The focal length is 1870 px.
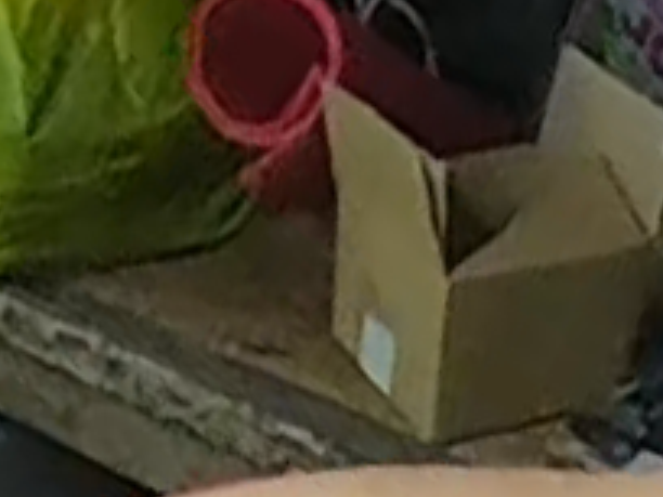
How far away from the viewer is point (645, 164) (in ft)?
3.40

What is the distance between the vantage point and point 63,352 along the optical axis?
117.2 cm

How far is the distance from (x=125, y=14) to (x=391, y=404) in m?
0.29

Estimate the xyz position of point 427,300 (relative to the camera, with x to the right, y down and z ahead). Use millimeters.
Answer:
(51, 28, 997)

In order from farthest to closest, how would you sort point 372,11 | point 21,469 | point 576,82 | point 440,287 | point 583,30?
point 583,30 > point 372,11 > point 21,469 > point 576,82 > point 440,287

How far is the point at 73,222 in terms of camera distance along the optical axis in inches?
45.17

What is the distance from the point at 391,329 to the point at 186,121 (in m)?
0.21

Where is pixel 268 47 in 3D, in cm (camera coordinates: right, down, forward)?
(-4.1, -13.1, 123.1)

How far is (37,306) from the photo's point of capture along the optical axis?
1.17m

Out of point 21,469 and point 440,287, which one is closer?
point 440,287

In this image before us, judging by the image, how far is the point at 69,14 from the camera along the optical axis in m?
1.11

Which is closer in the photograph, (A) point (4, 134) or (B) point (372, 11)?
(A) point (4, 134)

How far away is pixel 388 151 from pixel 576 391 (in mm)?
162

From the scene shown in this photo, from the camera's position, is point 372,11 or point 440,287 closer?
point 440,287

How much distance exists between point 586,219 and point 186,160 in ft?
0.88

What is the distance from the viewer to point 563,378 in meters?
0.98

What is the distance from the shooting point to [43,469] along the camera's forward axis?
3.995 feet

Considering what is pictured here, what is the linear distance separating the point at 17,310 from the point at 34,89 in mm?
169

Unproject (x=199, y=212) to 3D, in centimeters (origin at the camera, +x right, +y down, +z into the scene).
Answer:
(-8.2, -2.2, 118.6)

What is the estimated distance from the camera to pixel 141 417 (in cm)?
114.6

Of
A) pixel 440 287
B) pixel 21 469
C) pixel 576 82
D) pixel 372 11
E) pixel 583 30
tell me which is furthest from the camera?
pixel 583 30

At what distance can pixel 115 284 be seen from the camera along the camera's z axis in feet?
3.77

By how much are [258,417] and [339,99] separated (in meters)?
0.20
